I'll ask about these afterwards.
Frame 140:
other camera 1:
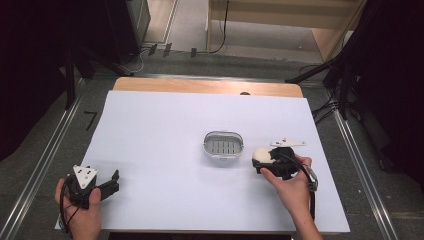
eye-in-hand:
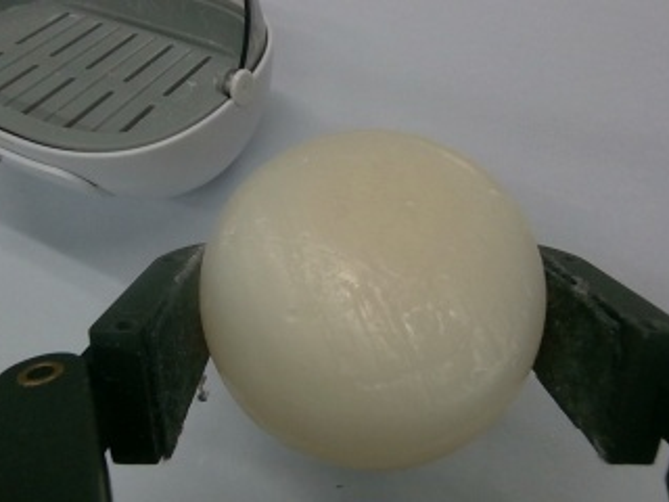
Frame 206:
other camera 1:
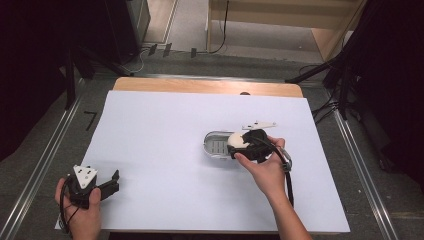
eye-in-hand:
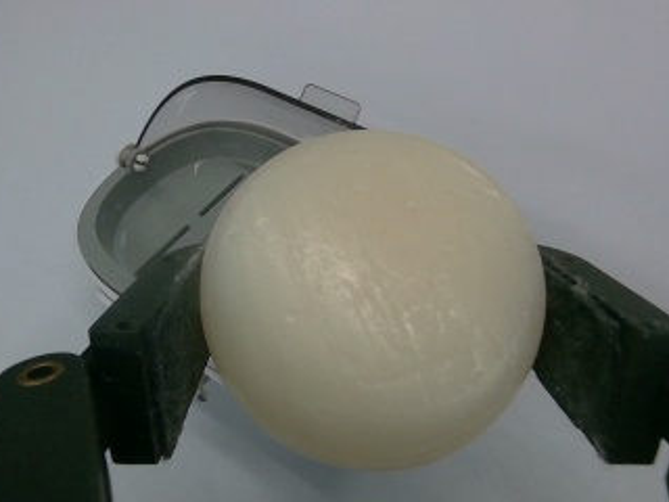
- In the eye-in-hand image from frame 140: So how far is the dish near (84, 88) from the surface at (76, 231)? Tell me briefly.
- Estimated: 52 millimeters.
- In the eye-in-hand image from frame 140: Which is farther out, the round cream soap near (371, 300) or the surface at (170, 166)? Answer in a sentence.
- That would be the surface at (170, 166).
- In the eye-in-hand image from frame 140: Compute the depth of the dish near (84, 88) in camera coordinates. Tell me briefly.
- About 147 millimeters.
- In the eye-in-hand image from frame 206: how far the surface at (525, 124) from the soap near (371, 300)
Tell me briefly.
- Roughly 171 millimeters.
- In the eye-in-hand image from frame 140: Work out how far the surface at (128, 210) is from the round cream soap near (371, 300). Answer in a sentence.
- My estimate is 130 millimeters.
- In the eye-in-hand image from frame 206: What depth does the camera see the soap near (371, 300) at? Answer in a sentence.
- It's roughly 73 millimeters from the lens.
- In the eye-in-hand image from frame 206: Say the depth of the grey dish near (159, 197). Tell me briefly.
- 168 millimeters or so.
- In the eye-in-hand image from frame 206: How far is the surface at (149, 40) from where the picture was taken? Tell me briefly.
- Maybe 256 millimeters.
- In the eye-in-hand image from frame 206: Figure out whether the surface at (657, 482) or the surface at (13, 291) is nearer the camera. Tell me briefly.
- Going with the surface at (657, 482).
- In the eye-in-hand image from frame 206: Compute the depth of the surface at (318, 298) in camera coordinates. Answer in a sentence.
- Its depth is about 73 millimeters.
